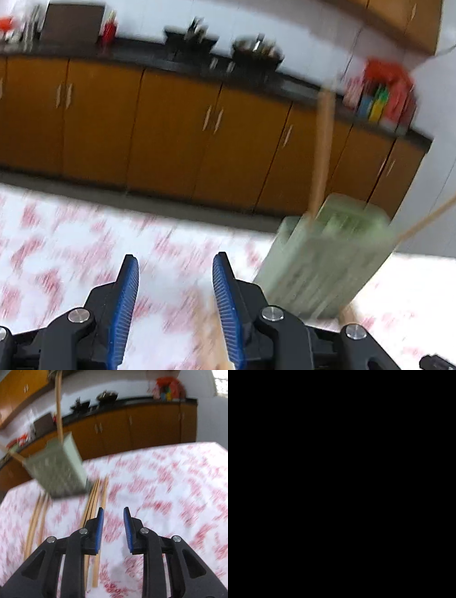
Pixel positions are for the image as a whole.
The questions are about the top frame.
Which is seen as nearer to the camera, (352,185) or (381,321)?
(381,321)

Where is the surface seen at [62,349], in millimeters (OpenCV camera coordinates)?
(-41, 43, 54)

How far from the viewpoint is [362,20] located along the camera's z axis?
5.534 ft

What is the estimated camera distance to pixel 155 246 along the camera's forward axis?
1.207ft

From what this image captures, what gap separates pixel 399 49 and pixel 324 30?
2.523ft

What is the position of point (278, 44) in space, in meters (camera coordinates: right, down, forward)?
(0.388, -0.968, 1.768)

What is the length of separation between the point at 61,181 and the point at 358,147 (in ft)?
5.897

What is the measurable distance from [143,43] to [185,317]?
178.9 centimetres

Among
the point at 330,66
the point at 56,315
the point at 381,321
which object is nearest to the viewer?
the point at 56,315

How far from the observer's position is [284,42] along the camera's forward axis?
176.4 cm

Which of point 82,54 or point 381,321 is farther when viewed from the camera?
point 82,54

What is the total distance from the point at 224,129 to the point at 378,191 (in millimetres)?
1179

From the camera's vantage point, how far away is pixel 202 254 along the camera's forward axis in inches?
15.16

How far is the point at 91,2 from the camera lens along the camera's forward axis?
141.8 centimetres

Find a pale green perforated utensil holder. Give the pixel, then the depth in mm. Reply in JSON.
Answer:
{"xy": [322, 259], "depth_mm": 259}

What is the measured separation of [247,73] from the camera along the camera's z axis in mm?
1486

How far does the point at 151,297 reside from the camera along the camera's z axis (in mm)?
295

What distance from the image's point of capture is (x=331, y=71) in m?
1.907
